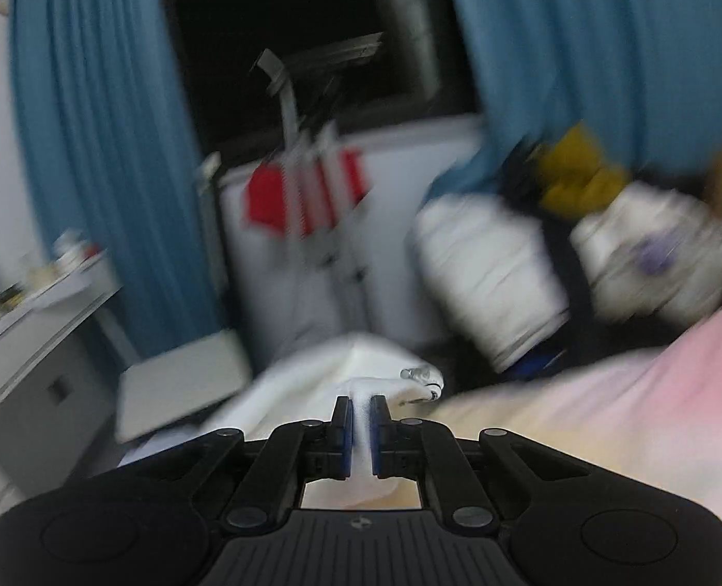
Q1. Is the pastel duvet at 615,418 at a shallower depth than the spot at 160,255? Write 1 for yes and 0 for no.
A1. 1

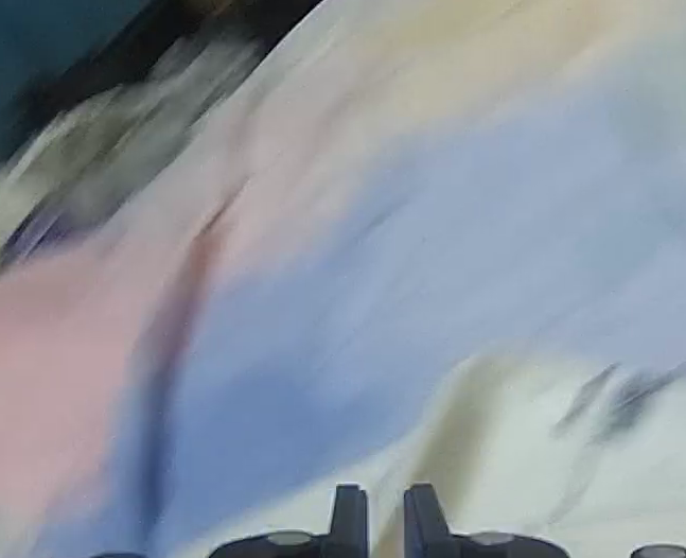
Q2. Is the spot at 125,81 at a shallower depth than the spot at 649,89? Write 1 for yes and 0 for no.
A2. 0

